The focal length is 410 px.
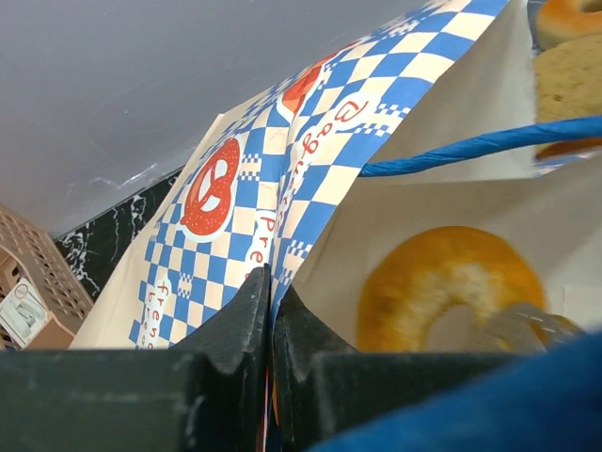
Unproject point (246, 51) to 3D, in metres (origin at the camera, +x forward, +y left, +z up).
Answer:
(0.475, 0.064, 0.205)

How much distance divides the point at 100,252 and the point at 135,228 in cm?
5.9

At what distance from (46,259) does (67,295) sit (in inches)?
3.11

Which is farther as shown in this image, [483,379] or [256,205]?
[256,205]

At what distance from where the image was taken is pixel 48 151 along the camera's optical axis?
1.603 feet

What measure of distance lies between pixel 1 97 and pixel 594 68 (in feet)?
1.862

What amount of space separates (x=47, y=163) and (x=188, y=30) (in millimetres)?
251

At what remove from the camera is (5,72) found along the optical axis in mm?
410

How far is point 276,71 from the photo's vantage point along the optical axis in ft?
1.654

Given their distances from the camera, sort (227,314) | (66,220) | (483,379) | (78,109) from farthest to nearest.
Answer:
1. (66,220)
2. (78,109)
3. (227,314)
4. (483,379)

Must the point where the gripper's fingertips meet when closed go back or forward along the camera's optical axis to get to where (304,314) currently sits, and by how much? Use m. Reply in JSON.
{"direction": "back", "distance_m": 0.047}

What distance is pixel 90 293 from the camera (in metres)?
0.485

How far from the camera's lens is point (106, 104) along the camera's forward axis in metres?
0.469

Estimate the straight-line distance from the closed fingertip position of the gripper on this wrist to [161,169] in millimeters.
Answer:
451

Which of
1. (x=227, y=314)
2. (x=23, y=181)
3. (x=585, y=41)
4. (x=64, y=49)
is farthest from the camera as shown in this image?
(x=23, y=181)

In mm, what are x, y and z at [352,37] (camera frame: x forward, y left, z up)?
(500, -62, 230)

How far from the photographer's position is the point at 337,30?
1.610 feet

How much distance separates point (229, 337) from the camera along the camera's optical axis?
0.280 ft

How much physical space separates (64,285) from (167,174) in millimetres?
190

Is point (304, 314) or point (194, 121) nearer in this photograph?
point (304, 314)

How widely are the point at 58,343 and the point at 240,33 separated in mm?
375

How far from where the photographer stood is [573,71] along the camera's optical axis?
0.344 meters

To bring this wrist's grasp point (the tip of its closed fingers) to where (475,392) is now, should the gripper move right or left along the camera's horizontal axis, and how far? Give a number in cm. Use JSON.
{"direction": "right", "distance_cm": 2.5}

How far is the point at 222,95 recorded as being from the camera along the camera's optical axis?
50.7 centimetres

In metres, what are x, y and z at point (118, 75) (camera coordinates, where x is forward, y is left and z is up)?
(0.450, 0.208, 0.171)

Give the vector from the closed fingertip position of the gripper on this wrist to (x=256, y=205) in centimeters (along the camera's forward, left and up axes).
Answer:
(0.6, 0.6, 2.8)

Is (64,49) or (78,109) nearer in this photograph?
(64,49)
